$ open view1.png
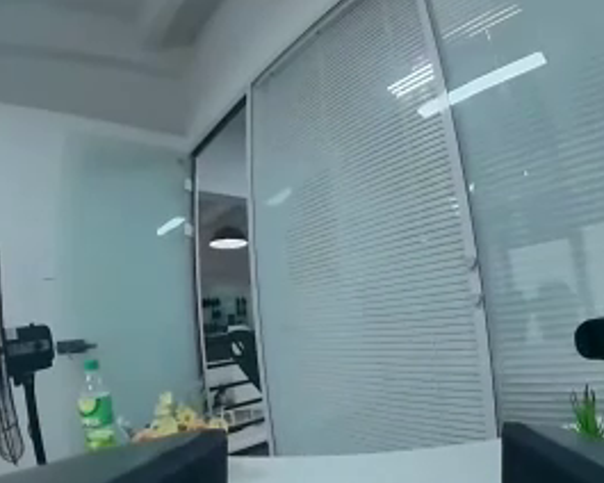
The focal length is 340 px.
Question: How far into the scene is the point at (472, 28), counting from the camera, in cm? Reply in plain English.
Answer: Close to 84.8 centimetres.

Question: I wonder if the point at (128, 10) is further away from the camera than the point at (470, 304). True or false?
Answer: True

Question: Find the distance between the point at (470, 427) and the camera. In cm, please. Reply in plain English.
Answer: Somewhere near 77.2 centimetres.

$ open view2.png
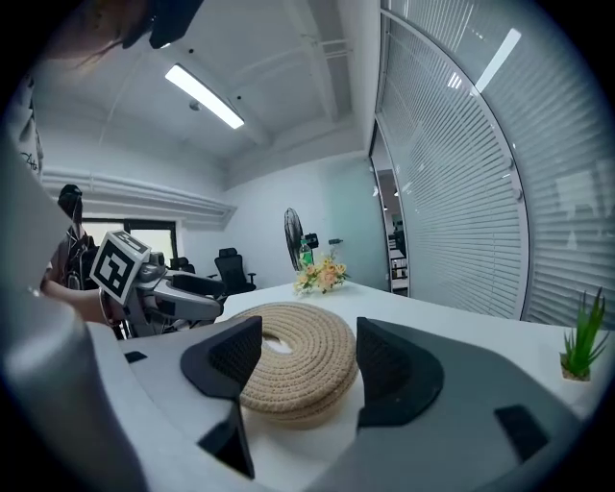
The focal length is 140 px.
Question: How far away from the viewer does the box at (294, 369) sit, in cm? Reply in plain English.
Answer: Estimated at 13.6 centimetres.

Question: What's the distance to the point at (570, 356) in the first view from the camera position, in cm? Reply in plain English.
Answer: 60.3 centimetres, roughly.

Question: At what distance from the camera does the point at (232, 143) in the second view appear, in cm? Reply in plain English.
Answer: Roughly 243.0 centimetres.

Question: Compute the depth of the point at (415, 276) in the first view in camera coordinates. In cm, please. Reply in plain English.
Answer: Around 96.6 centimetres.

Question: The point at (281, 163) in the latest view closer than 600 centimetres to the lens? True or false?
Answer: True

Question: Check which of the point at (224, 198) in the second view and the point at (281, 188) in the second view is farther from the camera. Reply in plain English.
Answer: It's the point at (224, 198) in the second view.

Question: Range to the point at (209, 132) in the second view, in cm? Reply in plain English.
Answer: Maybe 192.8 centimetres.

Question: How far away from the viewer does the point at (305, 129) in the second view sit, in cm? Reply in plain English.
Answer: Close to 238.3 centimetres.

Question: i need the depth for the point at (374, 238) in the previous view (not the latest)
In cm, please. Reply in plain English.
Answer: 110.7 centimetres from the camera.

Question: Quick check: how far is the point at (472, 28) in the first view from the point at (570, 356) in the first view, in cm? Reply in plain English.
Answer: They're about 94.5 centimetres apart.

